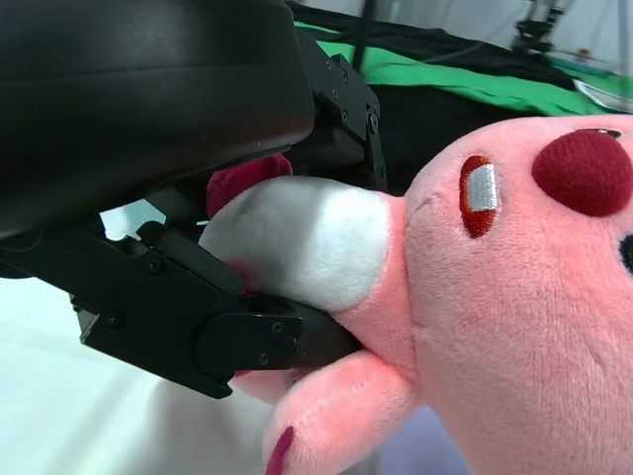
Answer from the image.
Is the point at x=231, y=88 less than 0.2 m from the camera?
Yes.
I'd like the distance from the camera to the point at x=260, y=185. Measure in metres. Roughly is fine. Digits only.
0.12
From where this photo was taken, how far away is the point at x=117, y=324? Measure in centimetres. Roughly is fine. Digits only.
8
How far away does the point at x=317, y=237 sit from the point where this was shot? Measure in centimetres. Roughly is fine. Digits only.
11
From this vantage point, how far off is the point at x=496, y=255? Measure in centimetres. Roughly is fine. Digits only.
9
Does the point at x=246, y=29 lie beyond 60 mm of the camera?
Yes.
